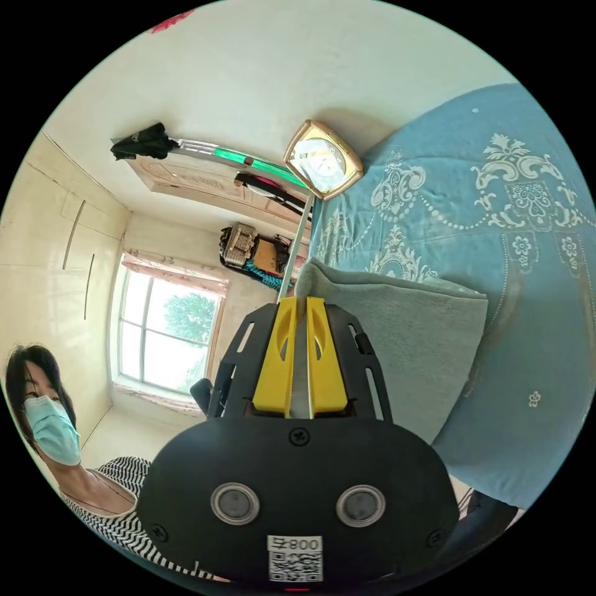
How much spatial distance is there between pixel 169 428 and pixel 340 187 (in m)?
4.79

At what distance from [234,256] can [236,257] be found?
0.076 feet

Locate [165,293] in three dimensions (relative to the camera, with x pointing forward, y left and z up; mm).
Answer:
(2720, 2569, 183)

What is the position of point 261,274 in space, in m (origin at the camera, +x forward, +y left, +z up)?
(2.547, 0.592, 0.431)

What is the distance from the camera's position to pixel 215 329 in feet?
9.84

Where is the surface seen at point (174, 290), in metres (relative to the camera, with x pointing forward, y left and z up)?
(2.766, 2.366, 0.250)

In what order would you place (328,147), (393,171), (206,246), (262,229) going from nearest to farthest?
1. (393,171)
2. (328,147)
3. (262,229)
4. (206,246)

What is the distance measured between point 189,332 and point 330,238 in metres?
3.28

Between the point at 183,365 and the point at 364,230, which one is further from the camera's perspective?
the point at 183,365

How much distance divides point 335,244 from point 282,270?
1731 millimetres

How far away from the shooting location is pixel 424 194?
1.174 feet

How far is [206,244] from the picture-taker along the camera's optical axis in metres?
2.65

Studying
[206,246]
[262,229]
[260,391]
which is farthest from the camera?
[206,246]

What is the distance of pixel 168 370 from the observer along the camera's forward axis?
291.2cm

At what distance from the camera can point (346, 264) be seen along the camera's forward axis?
0.66 metres

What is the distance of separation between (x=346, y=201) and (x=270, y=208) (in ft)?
3.88

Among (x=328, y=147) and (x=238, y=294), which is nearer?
(x=328, y=147)

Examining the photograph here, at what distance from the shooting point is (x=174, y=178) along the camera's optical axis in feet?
3.90

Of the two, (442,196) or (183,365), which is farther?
(183,365)

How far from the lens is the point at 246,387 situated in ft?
0.21

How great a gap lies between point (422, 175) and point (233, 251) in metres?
2.17

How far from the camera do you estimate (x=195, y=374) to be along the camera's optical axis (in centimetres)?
312.0

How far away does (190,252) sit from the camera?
258.7 centimetres
